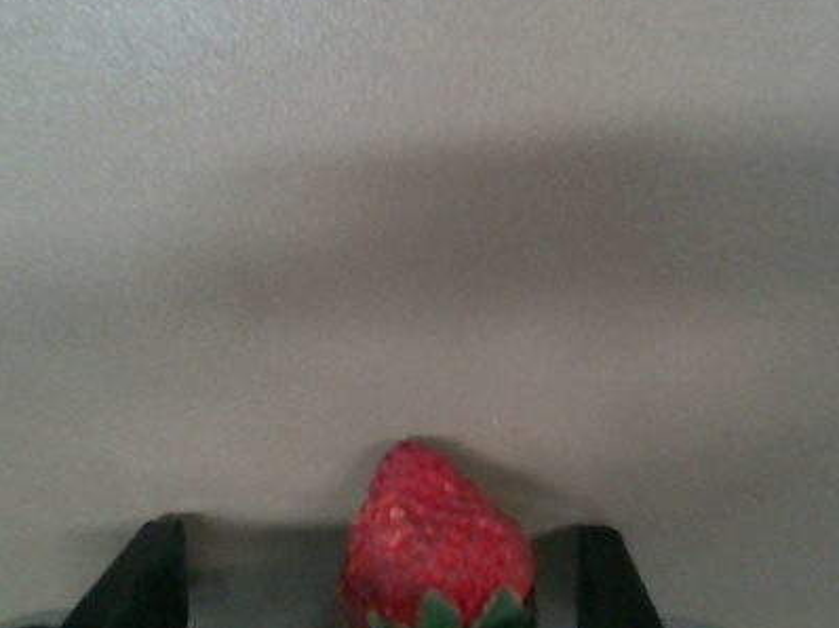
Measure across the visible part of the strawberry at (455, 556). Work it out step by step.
True size ≈ 3.2 cm
Edges: (350, 627), (512, 519)
Size in pixels = √((512 − 350)² + (627 − 519)²) = 195 px
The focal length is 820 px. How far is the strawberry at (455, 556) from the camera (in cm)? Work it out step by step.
Depth = focal length × true size ÷ size in pixels = 820 × 3.2 ÷ 195 = 13.5 cm
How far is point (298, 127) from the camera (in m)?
0.13
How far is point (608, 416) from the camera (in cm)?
14.2
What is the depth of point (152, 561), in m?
0.14
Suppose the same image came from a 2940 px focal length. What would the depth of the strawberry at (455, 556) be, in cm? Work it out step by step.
Depth = focal length × true size ÷ size in pixels = 2940 × 3.2 ÷ 195 = 48.2 cm
